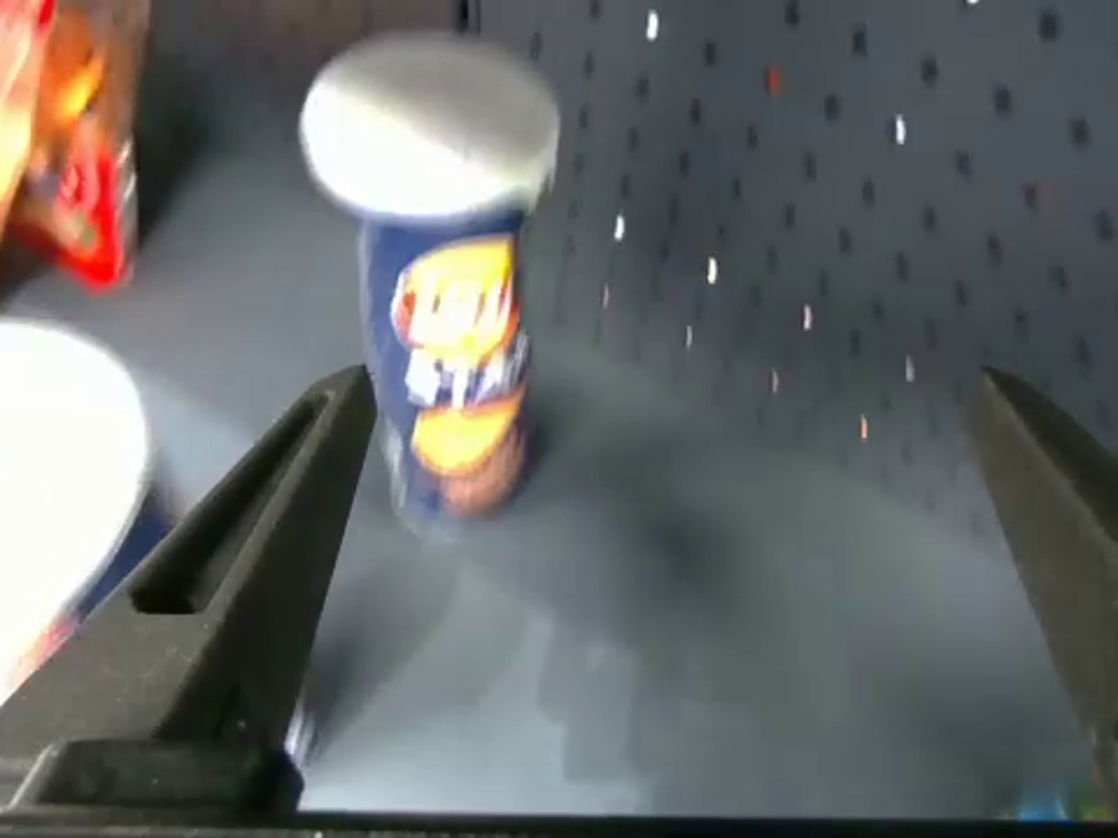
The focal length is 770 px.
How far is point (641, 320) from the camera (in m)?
0.407
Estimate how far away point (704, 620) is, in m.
0.356
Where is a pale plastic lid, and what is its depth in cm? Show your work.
Position in the image: (429, 112)
Edges: (301, 125), (557, 125)
Apparent span = 557 - 301 = 256 px
Actual span: about 7.2 cm
Depth = focal length * actual span / apparent span = 770 * 7.2 / 256 = 21.7 cm
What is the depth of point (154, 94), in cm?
49.6
